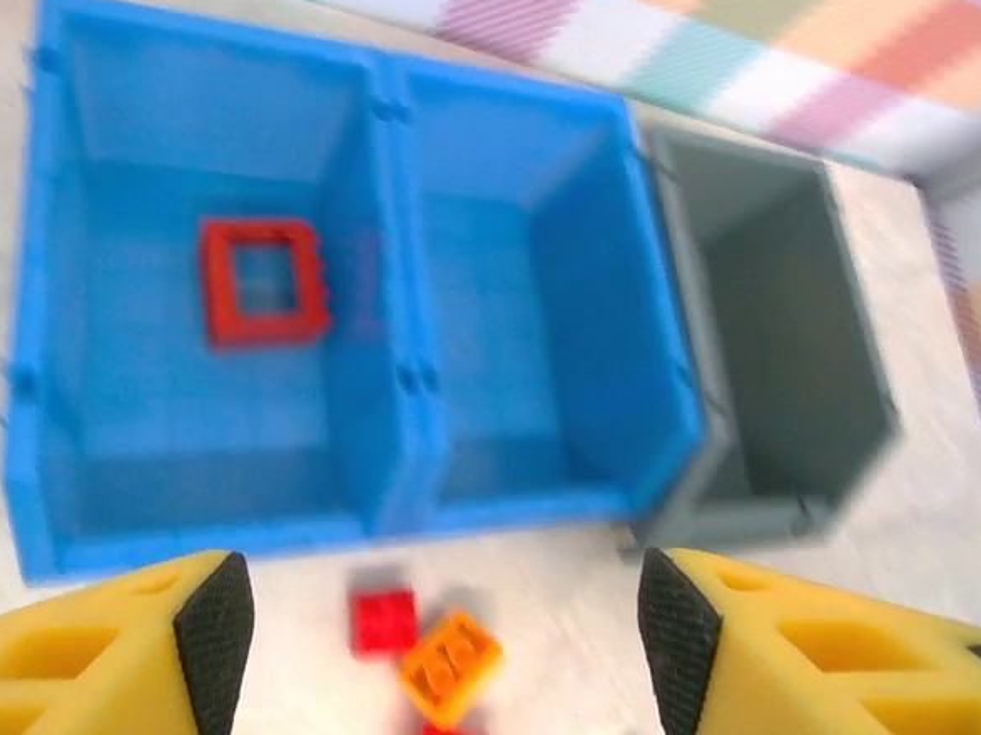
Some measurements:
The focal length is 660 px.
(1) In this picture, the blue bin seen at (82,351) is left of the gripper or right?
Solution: left
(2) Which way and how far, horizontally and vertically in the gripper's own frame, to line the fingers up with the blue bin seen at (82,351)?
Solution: 0.175m to the left, then 0.075m down
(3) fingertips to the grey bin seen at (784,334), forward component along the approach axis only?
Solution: 0.343m
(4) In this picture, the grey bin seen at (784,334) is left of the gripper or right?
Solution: right
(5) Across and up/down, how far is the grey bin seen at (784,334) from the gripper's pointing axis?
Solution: 0.242m to the right, then 0.128m down
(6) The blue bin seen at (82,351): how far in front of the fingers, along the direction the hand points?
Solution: 0.216m
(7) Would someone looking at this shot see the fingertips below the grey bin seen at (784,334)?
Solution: yes
